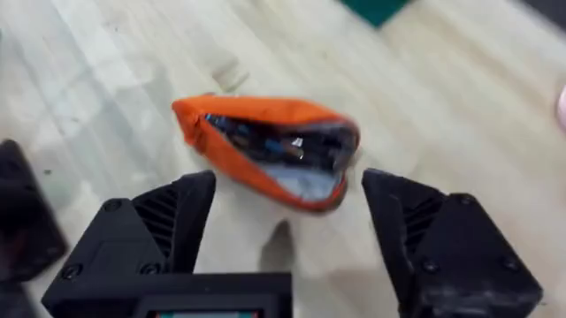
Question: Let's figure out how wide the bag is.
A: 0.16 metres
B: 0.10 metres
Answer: B

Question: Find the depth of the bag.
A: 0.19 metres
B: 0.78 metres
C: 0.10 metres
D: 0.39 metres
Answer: D

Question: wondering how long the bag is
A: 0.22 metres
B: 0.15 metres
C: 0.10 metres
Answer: A

